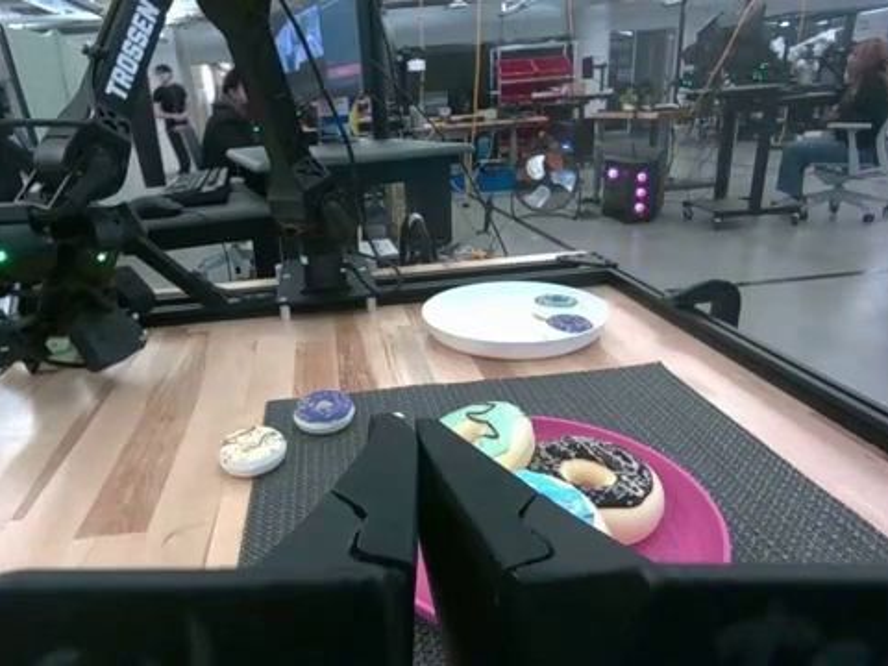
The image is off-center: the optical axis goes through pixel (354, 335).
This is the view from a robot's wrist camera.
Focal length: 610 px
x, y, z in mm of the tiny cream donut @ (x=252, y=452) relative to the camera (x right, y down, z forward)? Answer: (-74, 81, 428)
